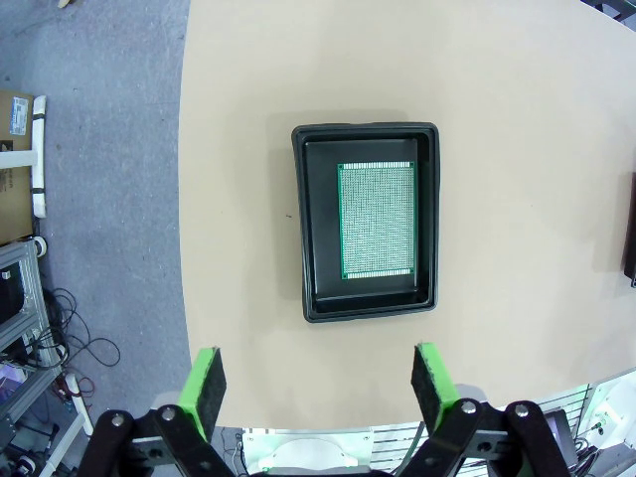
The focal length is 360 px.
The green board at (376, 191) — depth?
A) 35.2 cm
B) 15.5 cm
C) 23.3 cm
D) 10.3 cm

A)

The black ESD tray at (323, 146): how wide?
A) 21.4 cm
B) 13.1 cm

B)

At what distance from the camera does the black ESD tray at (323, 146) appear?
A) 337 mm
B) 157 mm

A)

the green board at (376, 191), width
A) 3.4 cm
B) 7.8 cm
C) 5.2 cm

B)

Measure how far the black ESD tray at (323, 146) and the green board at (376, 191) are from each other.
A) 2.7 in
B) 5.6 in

A)

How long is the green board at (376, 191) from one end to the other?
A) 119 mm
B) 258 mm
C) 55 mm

A)

